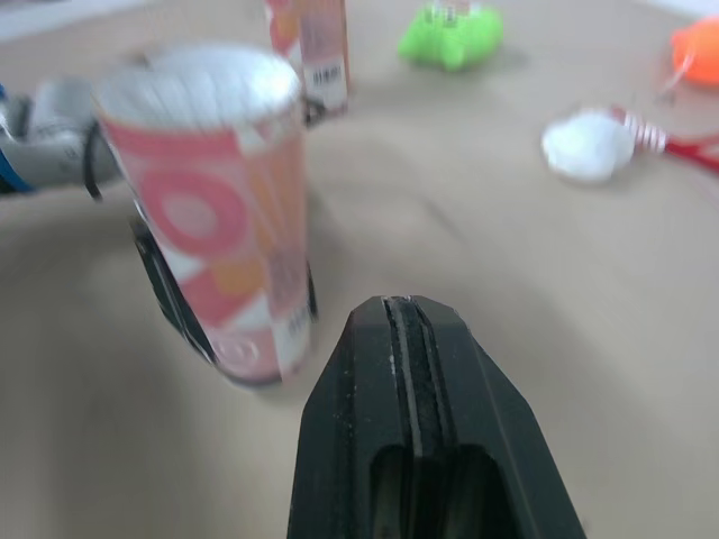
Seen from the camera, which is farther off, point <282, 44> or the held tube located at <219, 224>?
point <282, 44>
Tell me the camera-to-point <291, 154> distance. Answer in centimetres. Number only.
15.4
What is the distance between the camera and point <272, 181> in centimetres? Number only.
15.3
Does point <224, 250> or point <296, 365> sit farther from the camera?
point <296, 365>
